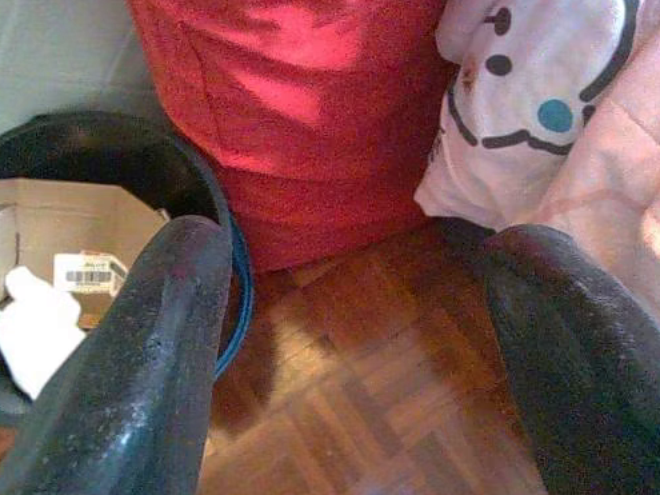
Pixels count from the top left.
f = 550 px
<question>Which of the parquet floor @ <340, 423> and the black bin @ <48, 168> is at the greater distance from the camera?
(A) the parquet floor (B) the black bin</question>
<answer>A</answer>
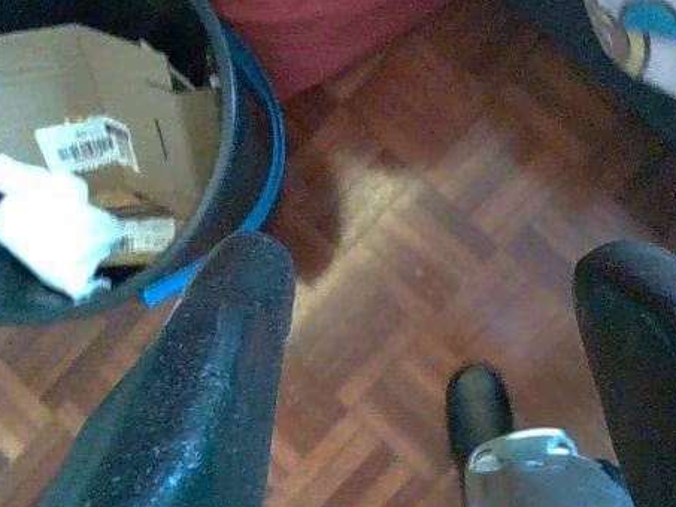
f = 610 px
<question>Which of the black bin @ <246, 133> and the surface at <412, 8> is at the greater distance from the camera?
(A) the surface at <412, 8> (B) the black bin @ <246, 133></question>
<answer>A</answer>
